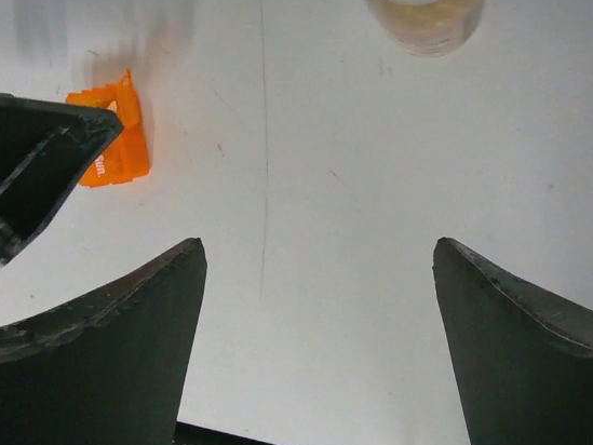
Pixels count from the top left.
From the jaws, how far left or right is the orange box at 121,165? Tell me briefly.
118 mm left, approximately.
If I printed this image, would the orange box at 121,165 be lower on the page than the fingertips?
No.
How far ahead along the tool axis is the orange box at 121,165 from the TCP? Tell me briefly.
About 106 mm, forward only.
